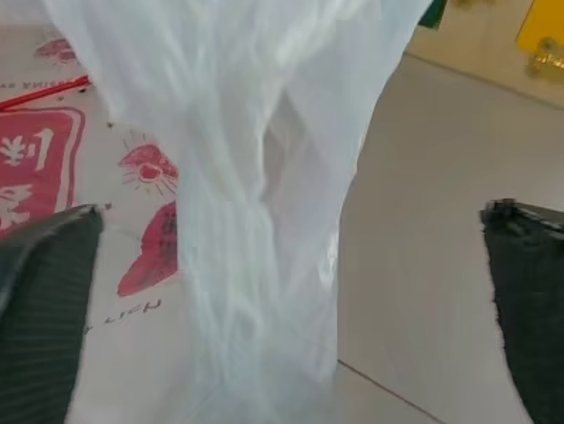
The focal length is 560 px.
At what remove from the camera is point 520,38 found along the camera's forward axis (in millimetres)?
290

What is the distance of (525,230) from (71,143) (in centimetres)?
21.8

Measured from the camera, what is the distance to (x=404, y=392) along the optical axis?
20.9cm

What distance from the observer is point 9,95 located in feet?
0.888

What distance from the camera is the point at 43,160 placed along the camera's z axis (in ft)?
0.823

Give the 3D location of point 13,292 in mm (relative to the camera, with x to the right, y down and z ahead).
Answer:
(-32, 10, 66)

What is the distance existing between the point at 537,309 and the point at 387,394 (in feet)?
0.431

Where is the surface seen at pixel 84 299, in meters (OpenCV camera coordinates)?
(-0.033, 0.015, 0.093)

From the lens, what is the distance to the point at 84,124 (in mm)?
263

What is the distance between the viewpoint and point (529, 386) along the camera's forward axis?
9.0 centimetres

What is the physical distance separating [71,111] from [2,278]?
0.219m

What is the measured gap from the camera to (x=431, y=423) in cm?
20.5

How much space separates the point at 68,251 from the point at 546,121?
0.969ft

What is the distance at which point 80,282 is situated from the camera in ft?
0.297

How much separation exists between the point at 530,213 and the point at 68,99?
23.8 cm

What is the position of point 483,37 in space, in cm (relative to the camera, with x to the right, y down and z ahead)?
(10.6, -9.2, 29.8)

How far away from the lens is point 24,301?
0.068 meters
